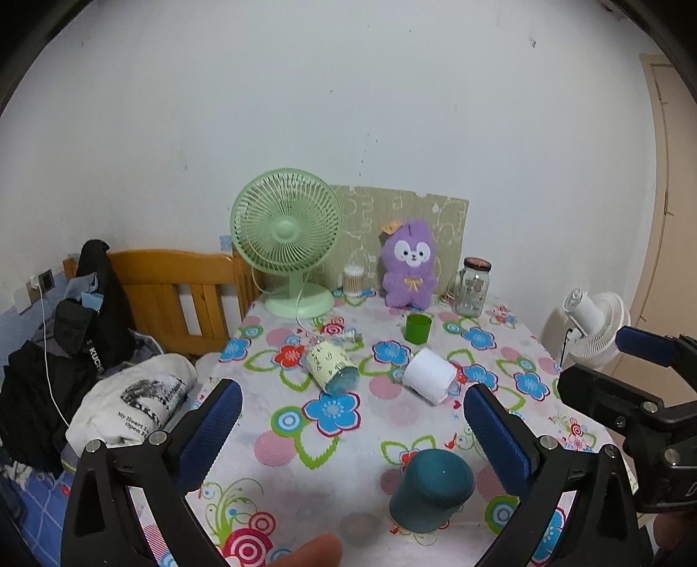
**Tell me by how much the wooden chair at (173, 288) is farther from the camera than the teal cup at (431, 491). (Unit: millimeters) Just the number.**
549

**Tell me by how much the small tub at (354, 280) is farther from the camera than the small green cup at (419, 327). (Unit: millimeters) Just the number.**
188

**Tell me by how much the spot at pixel (522, 380) is farther from the camera than the flowered tablecloth at (279, 453). (Unit: millimeters) Just the number.**
128

**Tell me by how much the green desk fan at (289, 245) is farther from the camera than the yellow-and-blue cup at (332, 367). (Unit: millimeters) Just the number.**
113

**I want the one farther from the camera, the spot at pixel (327, 309) or the white cup at (428, 380).**
spot at pixel (327, 309)

**Based on this photo, what's the distance between the yellow-and-blue cup at (332, 367) and the teal cup at (431, 491)? (Unit: millimeters) Just the number.**
232

**Tell me the distance from the viewpoint to the purple plush toy at (407, 267). (Unit: millimeters) Just the number.**
634

